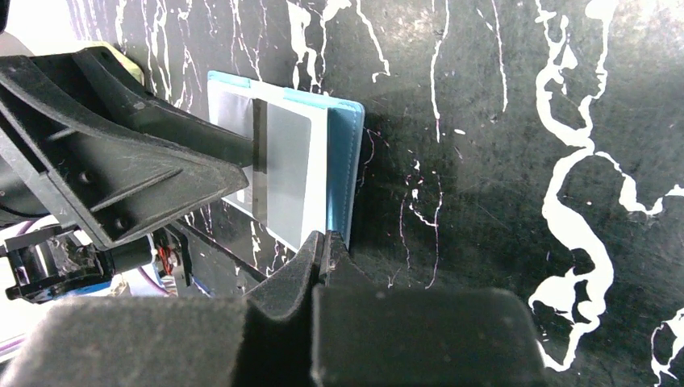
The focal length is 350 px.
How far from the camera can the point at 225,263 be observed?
0.345m

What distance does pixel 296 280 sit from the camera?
0.090 m

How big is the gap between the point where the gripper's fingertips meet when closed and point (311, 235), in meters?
0.010

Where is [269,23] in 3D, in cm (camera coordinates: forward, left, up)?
(20.9, 4.4, 10.4)

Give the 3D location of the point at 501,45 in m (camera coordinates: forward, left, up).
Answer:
(0.124, -0.057, 0.054)

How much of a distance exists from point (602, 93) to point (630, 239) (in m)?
0.047

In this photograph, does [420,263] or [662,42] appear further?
[420,263]

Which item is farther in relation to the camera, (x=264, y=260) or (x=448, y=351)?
(x=264, y=260)

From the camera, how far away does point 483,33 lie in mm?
127

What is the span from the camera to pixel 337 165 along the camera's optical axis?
18.2 cm

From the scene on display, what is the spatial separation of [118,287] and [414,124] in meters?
0.754

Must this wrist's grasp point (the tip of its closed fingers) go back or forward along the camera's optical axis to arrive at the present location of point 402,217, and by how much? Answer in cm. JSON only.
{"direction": "forward", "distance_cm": 2.4}

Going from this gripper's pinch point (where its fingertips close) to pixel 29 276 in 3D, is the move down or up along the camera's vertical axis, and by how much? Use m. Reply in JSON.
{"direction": "down", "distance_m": 0.065}

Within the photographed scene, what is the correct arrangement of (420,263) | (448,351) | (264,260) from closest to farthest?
(448,351), (420,263), (264,260)

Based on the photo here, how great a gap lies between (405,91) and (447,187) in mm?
46

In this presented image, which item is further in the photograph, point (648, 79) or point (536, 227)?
point (536, 227)

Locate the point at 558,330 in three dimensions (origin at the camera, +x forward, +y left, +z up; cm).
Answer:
(13.3, -8.3, -5.1)

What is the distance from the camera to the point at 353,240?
202mm

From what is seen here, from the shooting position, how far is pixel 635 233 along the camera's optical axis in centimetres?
10.9

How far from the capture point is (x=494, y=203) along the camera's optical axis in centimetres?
13.9

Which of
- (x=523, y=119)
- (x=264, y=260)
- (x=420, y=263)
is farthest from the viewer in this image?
(x=264, y=260)

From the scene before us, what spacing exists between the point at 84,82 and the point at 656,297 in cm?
29.0

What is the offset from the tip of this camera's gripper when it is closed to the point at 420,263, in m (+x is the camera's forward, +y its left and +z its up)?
(0.022, -0.046, -0.015)

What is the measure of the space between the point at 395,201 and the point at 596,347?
0.097 m

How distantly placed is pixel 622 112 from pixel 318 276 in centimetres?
10.3

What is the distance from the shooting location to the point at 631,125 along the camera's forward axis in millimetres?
104

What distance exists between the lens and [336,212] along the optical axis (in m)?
0.189
